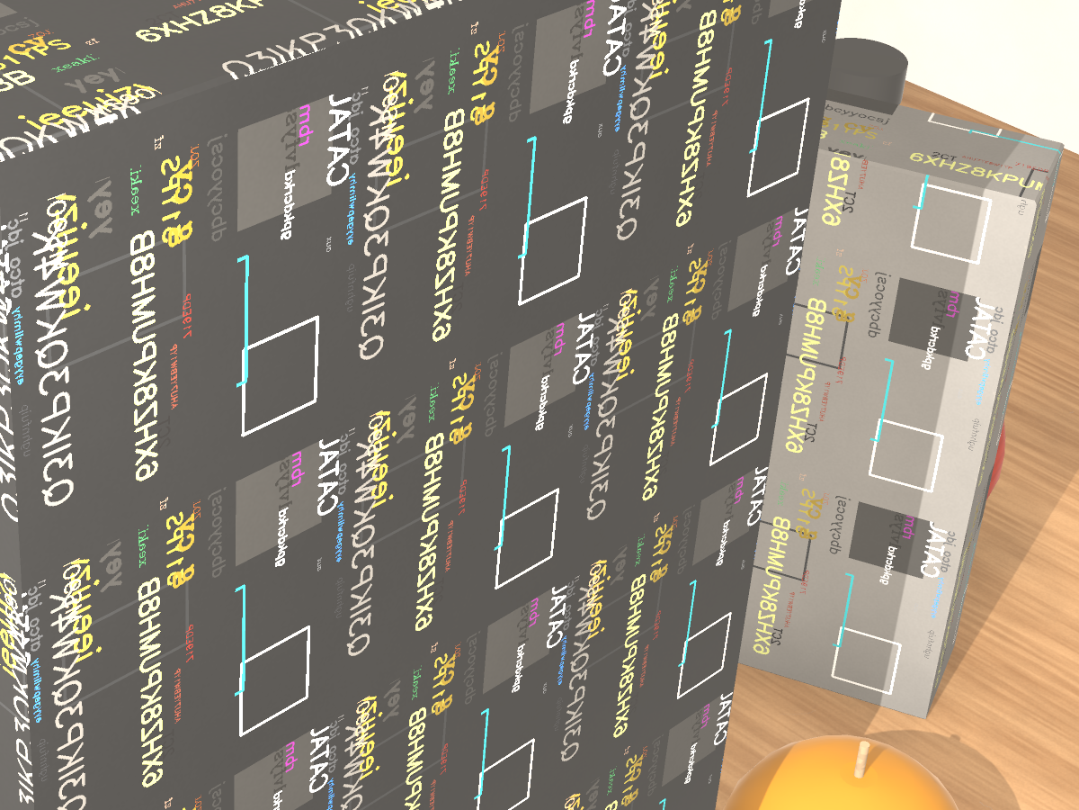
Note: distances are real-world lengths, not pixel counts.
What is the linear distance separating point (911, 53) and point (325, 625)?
881 mm

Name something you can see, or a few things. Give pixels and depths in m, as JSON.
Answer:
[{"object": "box", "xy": [894, 395], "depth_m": 0.665}]

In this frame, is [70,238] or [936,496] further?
[936,496]

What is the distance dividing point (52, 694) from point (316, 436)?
5.8 cm

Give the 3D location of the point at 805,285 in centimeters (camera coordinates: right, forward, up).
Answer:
(7.3, 65.8, 3.3)

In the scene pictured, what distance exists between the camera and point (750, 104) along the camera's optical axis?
1.436 feet

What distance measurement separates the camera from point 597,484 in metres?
0.456

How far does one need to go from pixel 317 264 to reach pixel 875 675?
1.271ft

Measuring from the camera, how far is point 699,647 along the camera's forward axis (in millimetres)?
516

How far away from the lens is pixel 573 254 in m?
0.417

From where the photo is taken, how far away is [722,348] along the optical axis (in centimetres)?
46.8

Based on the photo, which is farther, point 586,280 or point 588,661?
point 588,661

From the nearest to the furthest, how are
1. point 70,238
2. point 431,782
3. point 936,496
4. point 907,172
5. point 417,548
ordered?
point 70,238
point 417,548
point 431,782
point 907,172
point 936,496

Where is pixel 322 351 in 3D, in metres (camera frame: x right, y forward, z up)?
(-0.034, 0.378, 0.008)

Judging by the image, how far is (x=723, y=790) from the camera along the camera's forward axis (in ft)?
2.250

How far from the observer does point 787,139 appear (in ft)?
1.484

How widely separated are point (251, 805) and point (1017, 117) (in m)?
0.864

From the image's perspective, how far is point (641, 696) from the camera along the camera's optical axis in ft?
1.662
